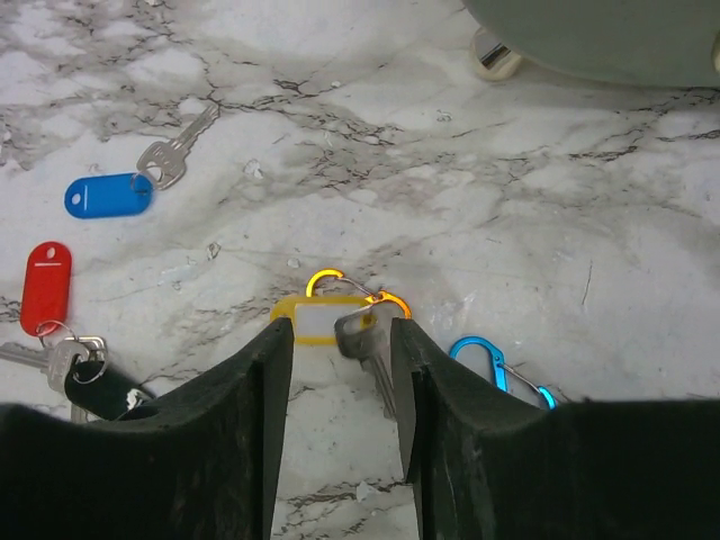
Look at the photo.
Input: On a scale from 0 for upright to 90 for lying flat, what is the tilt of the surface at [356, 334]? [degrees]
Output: 80°
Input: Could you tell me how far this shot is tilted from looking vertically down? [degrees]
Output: 10°
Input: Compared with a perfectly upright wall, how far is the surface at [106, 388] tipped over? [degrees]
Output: 82°
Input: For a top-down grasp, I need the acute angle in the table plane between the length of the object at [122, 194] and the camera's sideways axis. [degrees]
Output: 2°
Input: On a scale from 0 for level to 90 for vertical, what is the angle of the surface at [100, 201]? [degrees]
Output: 5°
